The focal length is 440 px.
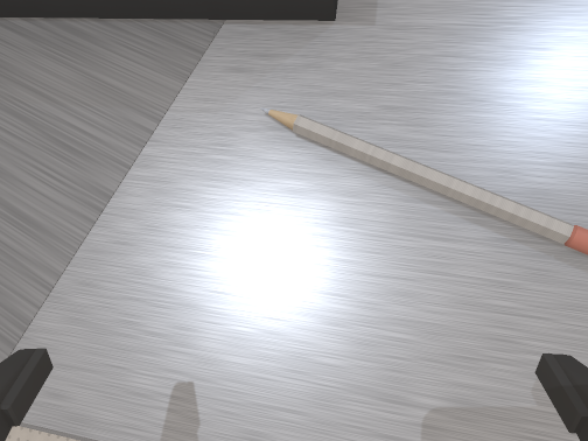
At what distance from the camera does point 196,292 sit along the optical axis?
0.16 meters

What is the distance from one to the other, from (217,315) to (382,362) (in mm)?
57

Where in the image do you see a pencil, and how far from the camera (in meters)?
[452, 186], 0.147 meters

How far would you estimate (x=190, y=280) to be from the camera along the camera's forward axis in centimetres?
15.9

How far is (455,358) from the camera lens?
0.461ft

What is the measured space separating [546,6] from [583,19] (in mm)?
14

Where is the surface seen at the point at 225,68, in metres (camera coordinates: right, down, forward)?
(-0.028, -0.063, 0.178)

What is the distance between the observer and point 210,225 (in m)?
0.16

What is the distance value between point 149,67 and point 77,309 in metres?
0.10

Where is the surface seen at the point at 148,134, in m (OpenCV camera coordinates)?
(-0.059, -0.035, 0.176)

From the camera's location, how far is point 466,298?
144 millimetres

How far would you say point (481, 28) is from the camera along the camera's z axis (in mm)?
166

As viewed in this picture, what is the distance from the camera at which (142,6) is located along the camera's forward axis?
18.1 cm

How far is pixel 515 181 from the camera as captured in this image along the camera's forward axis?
151mm
